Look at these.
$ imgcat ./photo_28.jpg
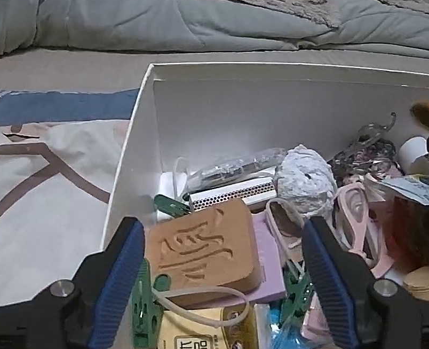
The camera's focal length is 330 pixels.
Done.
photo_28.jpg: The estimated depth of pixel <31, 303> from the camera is 0.071m.
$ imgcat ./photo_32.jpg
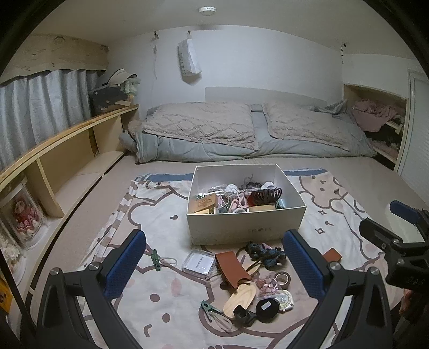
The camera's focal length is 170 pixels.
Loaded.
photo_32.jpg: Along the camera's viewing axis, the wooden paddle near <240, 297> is 0.276m out.
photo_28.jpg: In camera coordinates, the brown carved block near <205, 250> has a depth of 0.200m.
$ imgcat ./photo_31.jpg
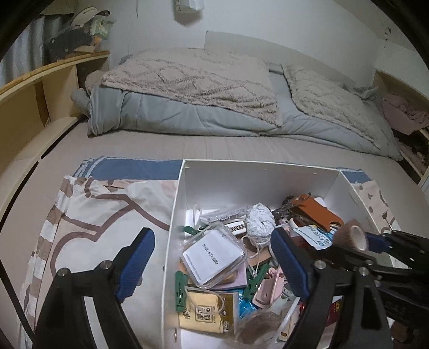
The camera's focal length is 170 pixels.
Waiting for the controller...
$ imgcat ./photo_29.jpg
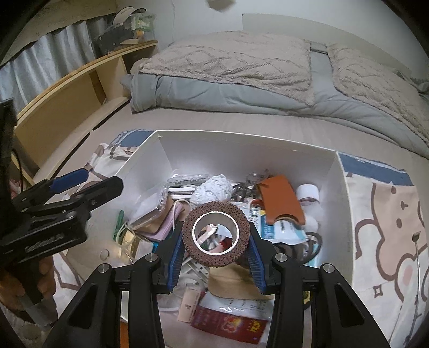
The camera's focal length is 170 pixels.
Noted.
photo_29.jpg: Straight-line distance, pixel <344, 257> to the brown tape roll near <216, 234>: 0.160m.
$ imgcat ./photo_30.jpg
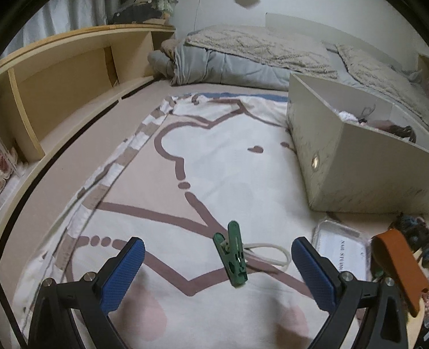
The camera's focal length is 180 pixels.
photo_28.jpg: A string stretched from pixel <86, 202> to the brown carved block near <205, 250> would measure 0.139m.
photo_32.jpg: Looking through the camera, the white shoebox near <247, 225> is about 0.367m away.
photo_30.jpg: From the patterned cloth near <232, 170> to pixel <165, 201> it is 0.098m.
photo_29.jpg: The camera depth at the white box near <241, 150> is 0.252m.
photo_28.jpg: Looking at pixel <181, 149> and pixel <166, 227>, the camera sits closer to pixel <166, 227>.
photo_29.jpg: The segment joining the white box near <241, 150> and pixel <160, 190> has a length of 0.140m.
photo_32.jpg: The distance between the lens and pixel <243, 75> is 1.075m.
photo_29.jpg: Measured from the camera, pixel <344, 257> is 0.114m away.
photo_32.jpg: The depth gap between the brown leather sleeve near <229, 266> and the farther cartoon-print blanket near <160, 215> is 0.199m.
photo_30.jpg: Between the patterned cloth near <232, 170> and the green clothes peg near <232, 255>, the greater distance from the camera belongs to the patterned cloth.
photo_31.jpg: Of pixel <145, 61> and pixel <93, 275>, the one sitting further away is pixel <145, 61>.
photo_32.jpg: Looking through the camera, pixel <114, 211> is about 0.503m away.
